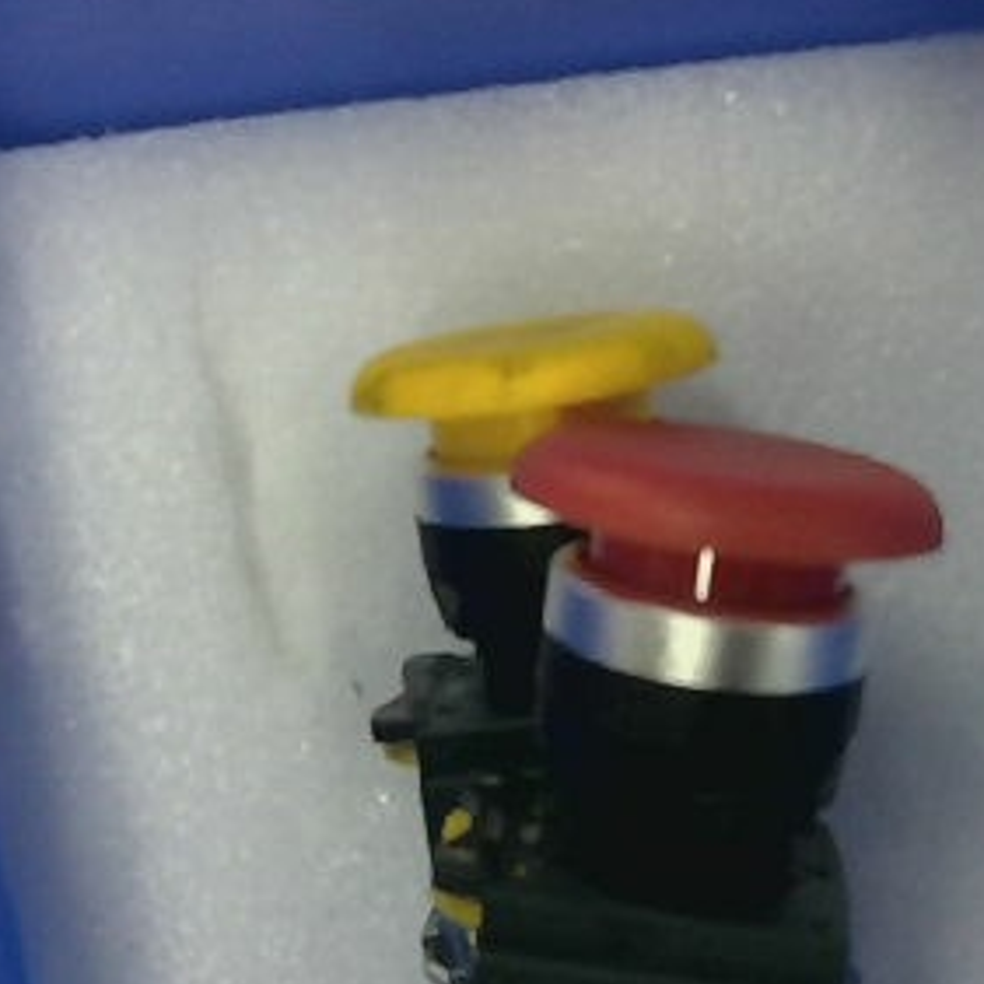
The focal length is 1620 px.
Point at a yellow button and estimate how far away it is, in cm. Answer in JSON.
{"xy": [492, 390], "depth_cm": 15.8}
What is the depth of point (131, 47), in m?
0.176
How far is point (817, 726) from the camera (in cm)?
14.0
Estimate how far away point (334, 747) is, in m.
0.198
